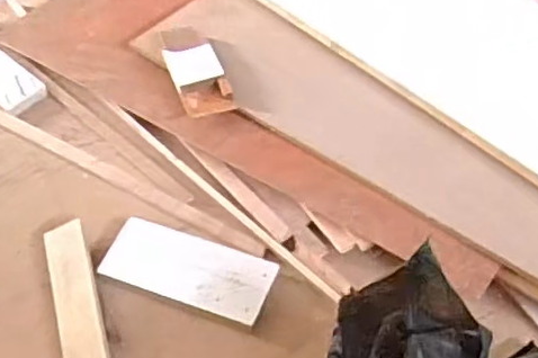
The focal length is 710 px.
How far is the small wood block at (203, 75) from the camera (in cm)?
96.6
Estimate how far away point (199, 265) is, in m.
0.820
